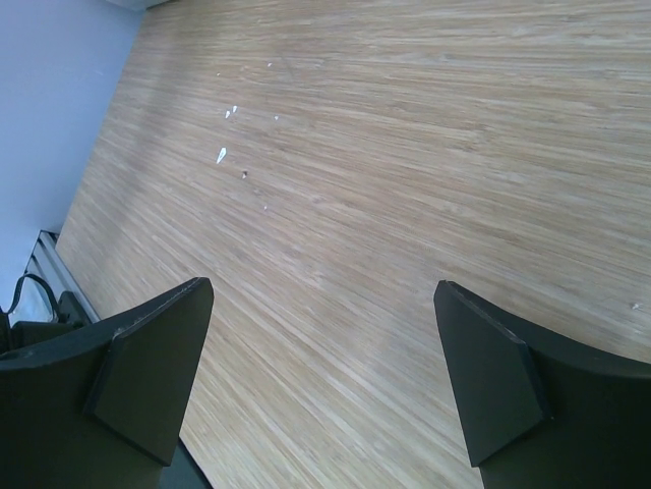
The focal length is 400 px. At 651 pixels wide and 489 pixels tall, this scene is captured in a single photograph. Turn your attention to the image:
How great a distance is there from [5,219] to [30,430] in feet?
2.406

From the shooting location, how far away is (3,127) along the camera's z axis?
584 millimetres

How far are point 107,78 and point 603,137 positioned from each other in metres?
0.709

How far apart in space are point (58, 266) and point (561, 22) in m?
0.649

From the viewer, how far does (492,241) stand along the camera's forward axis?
0.194 m

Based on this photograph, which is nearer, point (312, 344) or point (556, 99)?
point (556, 99)

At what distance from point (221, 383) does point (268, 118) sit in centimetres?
21.5

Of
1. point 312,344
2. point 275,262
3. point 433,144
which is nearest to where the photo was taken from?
point 433,144

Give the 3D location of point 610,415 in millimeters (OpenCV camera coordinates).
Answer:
(42, 25, 58)

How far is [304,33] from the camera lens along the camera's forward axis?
32.7 centimetres

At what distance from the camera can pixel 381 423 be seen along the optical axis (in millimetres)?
210

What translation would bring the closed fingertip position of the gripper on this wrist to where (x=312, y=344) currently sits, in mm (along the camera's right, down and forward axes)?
(-6, 45, 102)

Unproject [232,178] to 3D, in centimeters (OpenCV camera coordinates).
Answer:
(-8.2, -5.7, 34.7)

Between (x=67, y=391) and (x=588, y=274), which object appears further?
(x=588, y=274)

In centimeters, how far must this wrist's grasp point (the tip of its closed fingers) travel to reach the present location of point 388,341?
8.6

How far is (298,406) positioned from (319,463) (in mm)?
34

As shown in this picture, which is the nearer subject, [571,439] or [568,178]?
[571,439]

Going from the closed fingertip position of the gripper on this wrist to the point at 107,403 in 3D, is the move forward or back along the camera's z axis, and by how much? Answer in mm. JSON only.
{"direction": "back", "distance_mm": 67}

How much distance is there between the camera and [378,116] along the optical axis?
257 mm

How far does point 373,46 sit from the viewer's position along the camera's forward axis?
0.274 meters

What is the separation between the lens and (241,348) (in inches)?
11.48

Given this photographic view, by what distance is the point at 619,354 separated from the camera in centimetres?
15.4

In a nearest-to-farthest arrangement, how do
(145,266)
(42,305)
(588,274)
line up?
1. (588,274)
2. (145,266)
3. (42,305)

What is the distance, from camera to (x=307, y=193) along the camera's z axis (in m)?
0.284

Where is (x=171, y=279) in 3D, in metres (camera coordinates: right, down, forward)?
(-0.146, 0.033, 0.373)

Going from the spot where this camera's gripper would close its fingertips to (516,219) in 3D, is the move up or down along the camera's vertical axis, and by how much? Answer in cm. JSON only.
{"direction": "up", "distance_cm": 3.0}

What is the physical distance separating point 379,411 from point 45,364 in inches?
6.98
